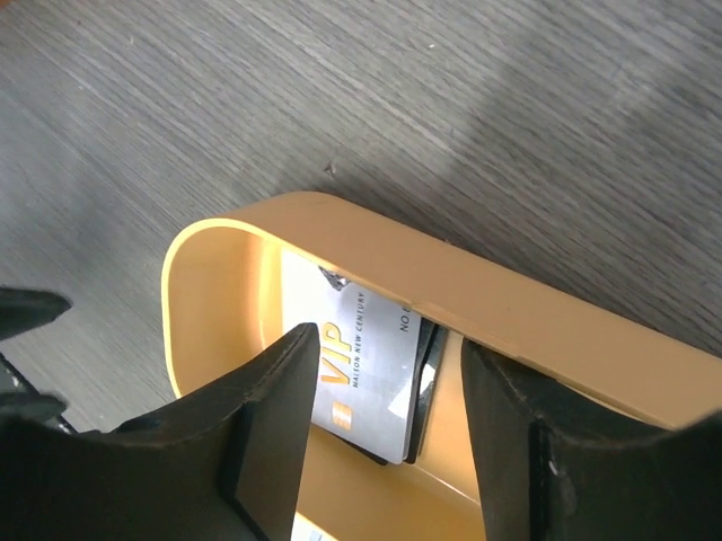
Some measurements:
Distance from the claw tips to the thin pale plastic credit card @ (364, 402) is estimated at 0.037 m.
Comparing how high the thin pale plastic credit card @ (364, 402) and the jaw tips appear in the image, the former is lower.
